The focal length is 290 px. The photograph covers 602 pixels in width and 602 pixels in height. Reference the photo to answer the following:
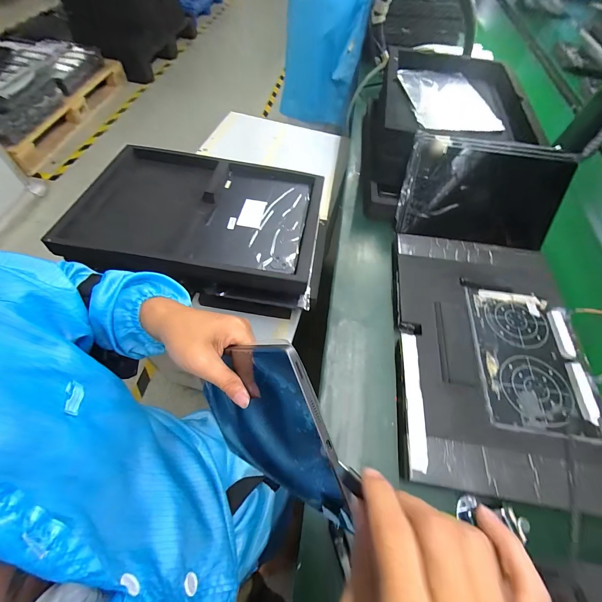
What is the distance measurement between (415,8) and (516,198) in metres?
0.691

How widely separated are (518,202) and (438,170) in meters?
0.152

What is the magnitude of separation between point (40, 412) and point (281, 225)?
42.2 centimetres

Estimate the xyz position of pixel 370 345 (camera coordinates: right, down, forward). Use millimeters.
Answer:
(107, 69, 452)

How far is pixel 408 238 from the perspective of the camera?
20.51 inches

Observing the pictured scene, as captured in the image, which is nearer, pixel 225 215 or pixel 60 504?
pixel 60 504

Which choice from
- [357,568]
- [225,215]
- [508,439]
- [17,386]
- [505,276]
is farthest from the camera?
[225,215]

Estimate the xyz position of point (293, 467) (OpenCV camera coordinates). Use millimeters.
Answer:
(-11, 245, 433)

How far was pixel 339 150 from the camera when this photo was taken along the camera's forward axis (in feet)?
3.173

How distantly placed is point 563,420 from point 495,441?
9.5 centimetres

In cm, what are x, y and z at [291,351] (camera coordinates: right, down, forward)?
(-0.7, 3.8, 21.7)

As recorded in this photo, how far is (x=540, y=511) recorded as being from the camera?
32.1cm

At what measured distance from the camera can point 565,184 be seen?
0.481 m

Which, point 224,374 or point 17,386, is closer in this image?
point 17,386

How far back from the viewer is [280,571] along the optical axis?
72.6 cm

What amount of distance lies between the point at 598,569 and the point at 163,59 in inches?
111.45

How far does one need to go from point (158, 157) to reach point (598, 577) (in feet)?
2.923

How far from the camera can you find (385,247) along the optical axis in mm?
541

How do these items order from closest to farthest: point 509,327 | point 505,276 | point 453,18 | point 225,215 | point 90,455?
point 90,455 → point 509,327 → point 505,276 → point 225,215 → point 453,18

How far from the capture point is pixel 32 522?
18.5cm

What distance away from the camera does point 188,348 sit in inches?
11.17

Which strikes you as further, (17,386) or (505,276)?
(505,276)

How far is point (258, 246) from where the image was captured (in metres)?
0.510
